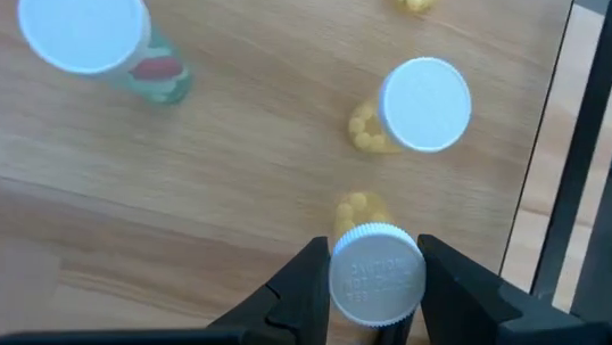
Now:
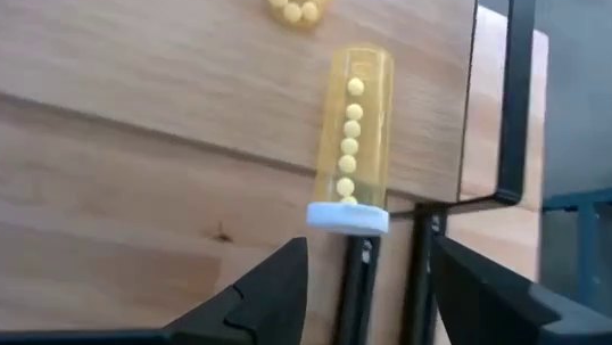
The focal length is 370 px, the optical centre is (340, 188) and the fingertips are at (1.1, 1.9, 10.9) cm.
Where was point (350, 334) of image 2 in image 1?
[395, 325]
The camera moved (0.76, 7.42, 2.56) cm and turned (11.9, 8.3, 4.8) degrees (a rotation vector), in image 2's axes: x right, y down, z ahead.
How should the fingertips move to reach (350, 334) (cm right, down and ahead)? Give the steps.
In image 1: (395, 325)
Lens distortion: small
Corrected for the turn = (395, 325) rotated by (-11.9, -8.3, -4.8) degrees = (359, 415)
Shift in y = 415 - 334 = 81 px
Pixels from centre = 415 - 188 = 227 px
Depth = (focal length * move down - pixels from centre * move ahead) / shift = (370 * 7.42 - 227 * 2.56) / 81 = (2745.4 - 581.12) / 81 = 2164.28 / 81 = 26.7 cm
Right of the camera = (x - centre x) * depth / focal length = (350 - 340) * 26.7 / 370 = 0.7 cm
Down from the camera = (y - centre y) * depth / focal length = (334 - 188) * 26.7 / 370 = 10.5 cm
Offset = (right, down, depth) - fingertips = (0.7, 10.5, 26.7) - (1.1, 1.9, 10.9) = (-0.4, 8.6, 15.8) cm
Between the fingers? no
